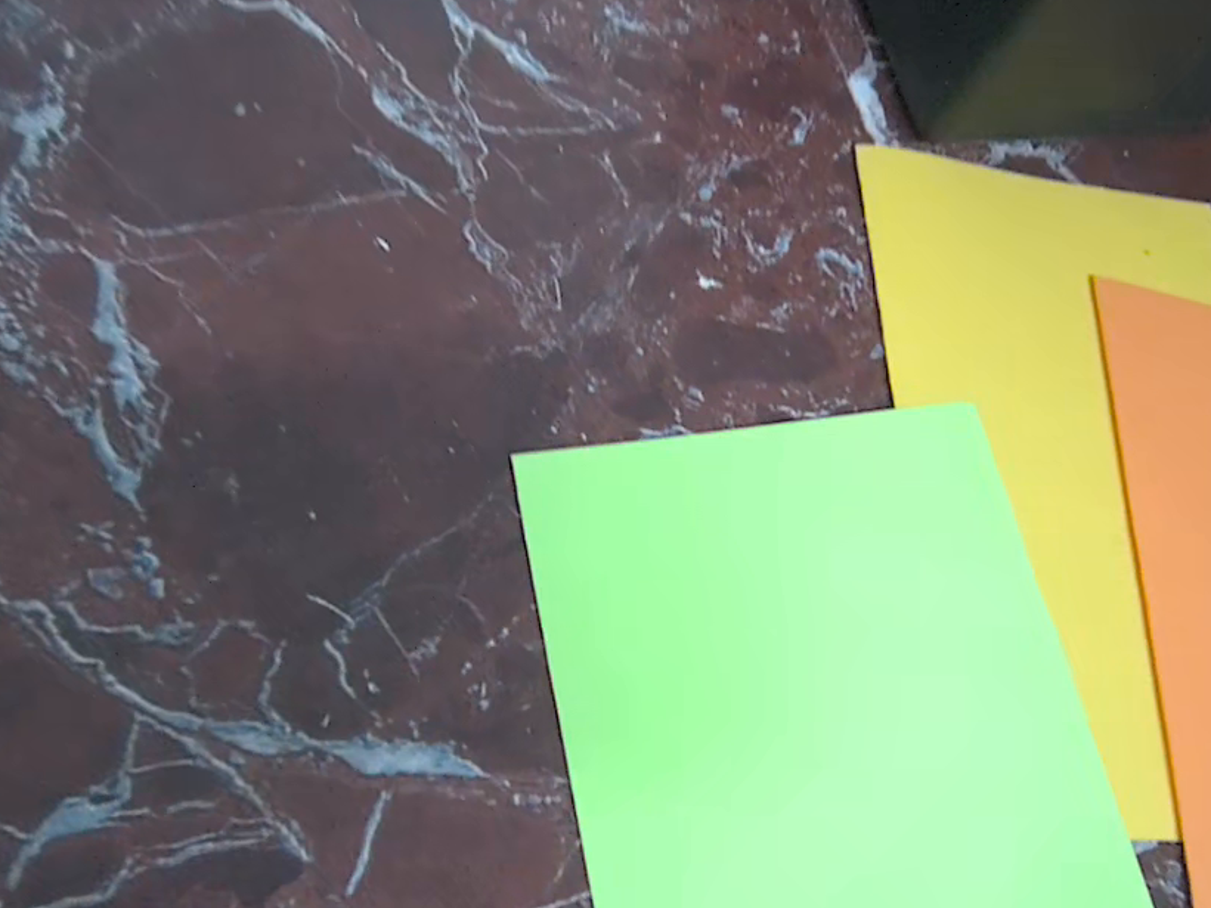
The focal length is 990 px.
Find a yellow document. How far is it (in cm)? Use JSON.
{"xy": [990, 251], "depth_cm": 34.0}
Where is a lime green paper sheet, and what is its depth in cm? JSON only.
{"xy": [842, 799], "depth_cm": 25.6}
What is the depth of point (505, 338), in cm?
28.8
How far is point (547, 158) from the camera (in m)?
0.316
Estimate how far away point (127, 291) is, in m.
0.268
